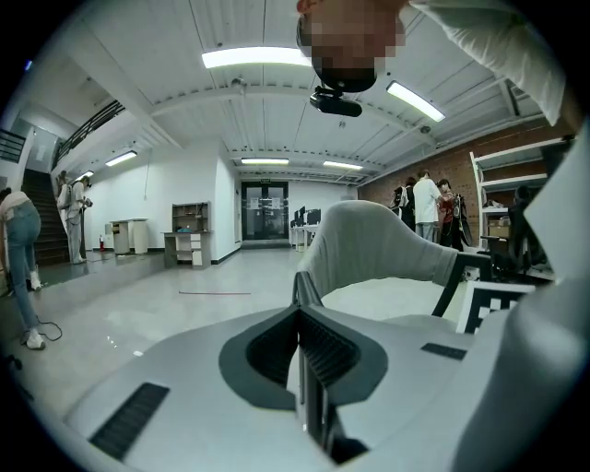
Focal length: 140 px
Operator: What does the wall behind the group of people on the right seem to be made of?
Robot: Brick
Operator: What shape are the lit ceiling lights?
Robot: Long rectangles
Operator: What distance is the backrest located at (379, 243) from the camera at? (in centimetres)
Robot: 42
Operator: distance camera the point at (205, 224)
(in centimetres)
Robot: 273
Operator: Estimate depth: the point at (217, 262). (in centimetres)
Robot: 292
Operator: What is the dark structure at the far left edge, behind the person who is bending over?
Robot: A staircase
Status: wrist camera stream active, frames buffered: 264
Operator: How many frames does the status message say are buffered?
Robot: 264 frames
